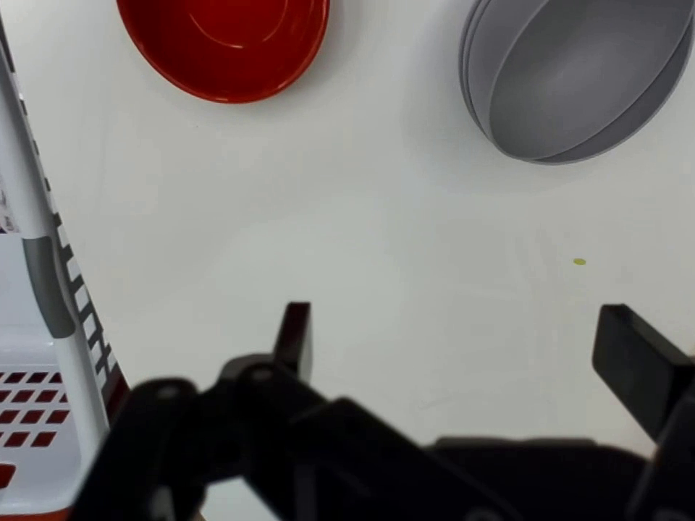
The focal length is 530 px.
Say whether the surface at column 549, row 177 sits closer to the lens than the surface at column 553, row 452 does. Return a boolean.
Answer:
False
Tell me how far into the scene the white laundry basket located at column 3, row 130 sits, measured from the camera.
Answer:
The camera is 19.7 in from the white laundry basket located at column 3, row 130.
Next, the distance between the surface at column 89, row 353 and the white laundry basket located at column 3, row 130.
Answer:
They're about 10.4 in apart.
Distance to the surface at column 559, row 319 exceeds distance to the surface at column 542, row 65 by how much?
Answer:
6.6 in behind.
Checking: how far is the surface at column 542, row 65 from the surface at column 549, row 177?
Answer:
That's roughly 4.8 in.
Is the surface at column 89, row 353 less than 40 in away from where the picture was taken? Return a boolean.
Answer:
True
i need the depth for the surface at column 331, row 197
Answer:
Around 21.3 in.
